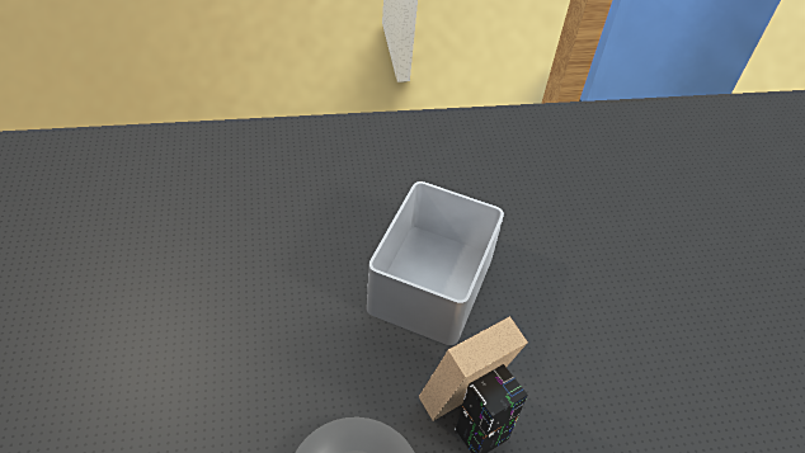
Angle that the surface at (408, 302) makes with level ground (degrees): 90
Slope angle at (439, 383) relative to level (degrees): 90
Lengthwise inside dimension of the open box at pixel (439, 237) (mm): 163
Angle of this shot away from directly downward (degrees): 41
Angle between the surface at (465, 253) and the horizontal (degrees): 1
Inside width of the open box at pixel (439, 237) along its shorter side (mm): 123
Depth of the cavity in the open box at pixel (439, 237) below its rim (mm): 93
